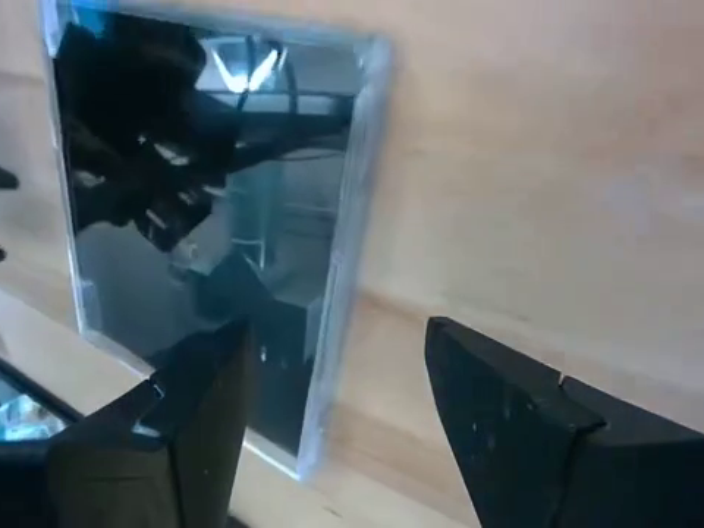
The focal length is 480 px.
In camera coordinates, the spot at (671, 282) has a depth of 102 millimeters.
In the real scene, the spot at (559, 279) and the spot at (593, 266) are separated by 7 millimeters, point to point.
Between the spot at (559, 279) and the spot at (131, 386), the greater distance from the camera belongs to the spot at (131, 386).
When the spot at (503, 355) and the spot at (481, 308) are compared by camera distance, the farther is the spot at (481, 308).
